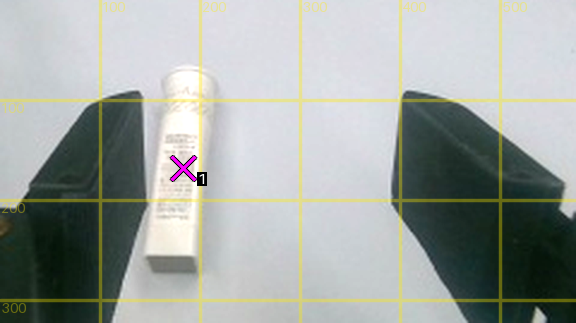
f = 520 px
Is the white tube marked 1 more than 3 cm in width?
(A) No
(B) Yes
(A)
